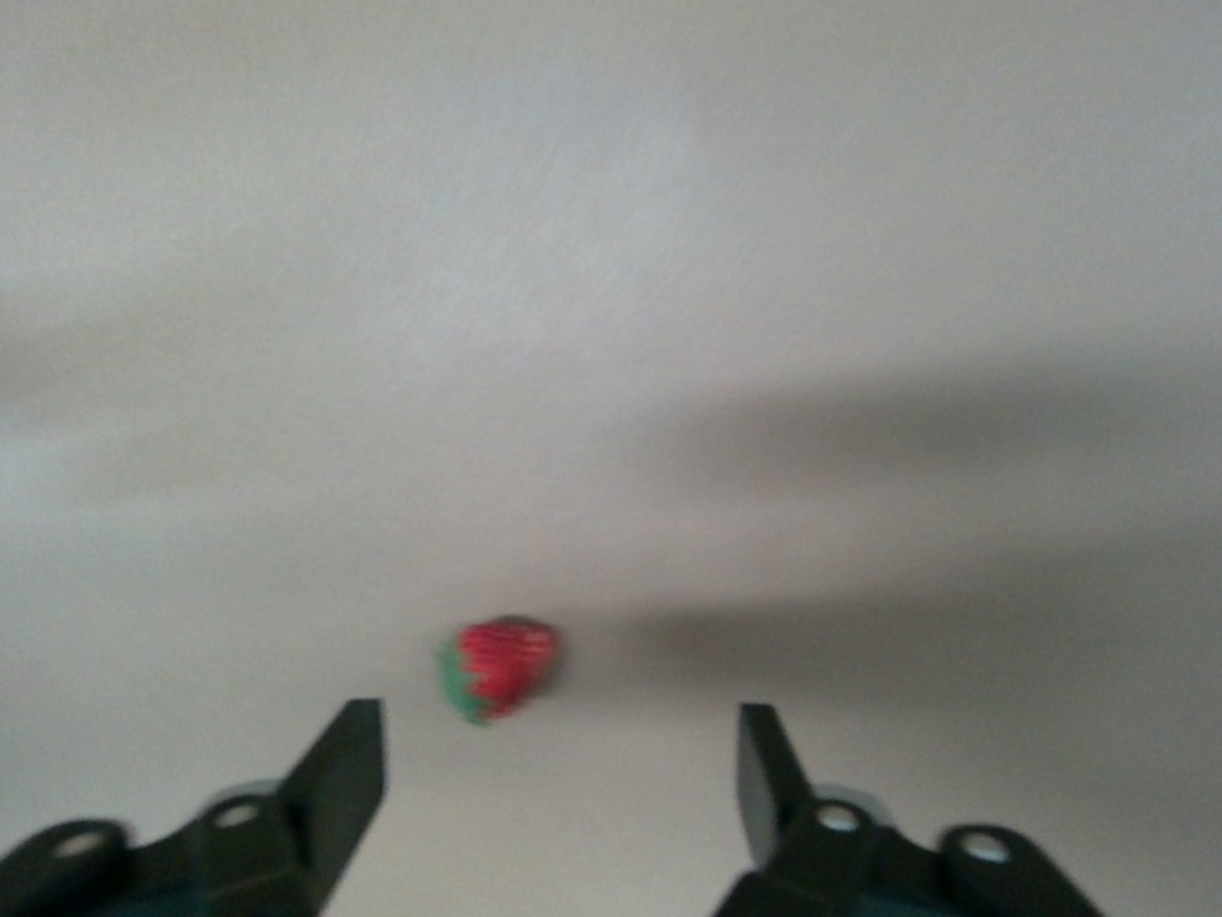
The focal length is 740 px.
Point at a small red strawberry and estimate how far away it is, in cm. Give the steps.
Position in the image: (499, 660)
Edges: (455, 703), (536, 622)
Size in pixels = sqrt((536 - 455)^2 + (703 - 622)^2) = 115 px
Real size ≈ 3.7 cm
Distance = focal length * real size / size in pixels = 740 * 3.7 / 115 = 23.8 cm
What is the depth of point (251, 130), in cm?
23.3
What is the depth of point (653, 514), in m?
0.233
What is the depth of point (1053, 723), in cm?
22.3
